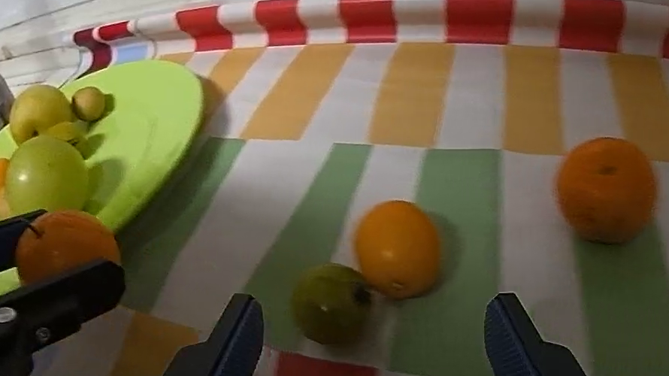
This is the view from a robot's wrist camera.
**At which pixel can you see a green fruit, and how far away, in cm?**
329,302, 14.4cm

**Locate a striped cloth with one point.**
630,321

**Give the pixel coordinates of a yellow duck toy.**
I don't see the yellow duck toy anywhere in the frame.

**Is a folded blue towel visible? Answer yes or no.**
No.

